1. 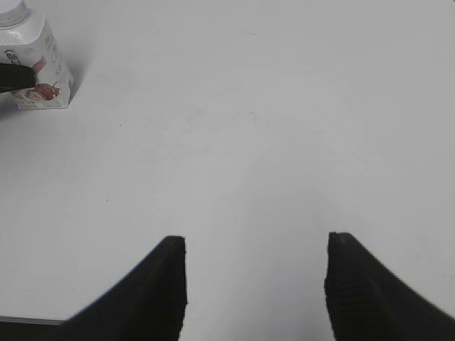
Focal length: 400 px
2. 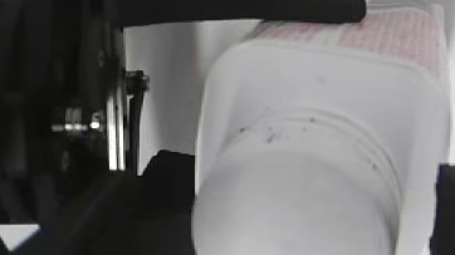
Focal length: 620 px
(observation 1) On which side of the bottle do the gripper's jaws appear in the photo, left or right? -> right
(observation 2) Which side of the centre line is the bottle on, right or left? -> right
